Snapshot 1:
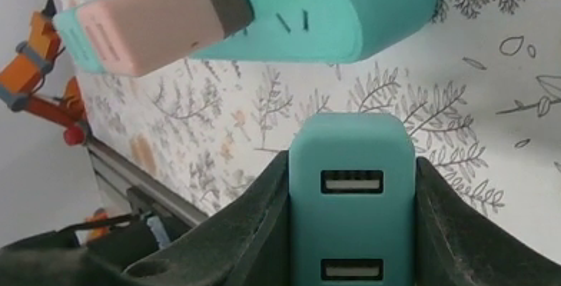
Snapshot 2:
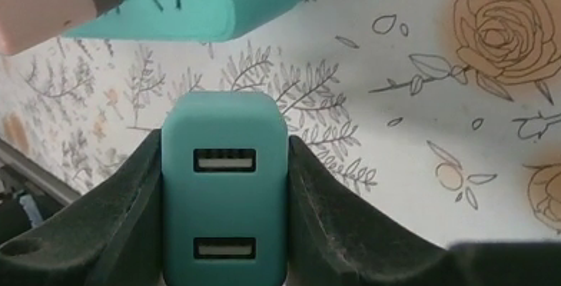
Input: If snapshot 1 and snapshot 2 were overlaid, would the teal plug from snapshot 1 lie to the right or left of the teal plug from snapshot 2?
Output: right
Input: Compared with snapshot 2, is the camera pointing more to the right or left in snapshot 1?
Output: left
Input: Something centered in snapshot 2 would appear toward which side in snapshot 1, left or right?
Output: right
